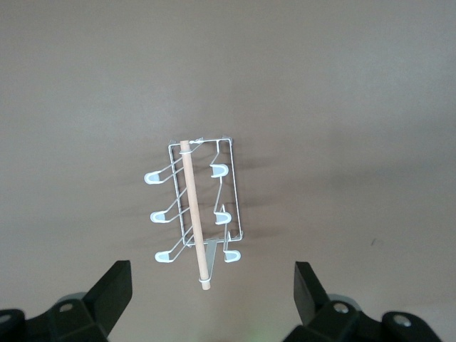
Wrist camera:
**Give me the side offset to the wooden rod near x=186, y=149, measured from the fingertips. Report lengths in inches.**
Just about 2.2 inches left.

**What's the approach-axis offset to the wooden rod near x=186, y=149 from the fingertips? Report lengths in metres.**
About 0.257 metres, forward only.

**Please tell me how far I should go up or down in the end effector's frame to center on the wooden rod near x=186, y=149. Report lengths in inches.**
Go 3.0 inches up.

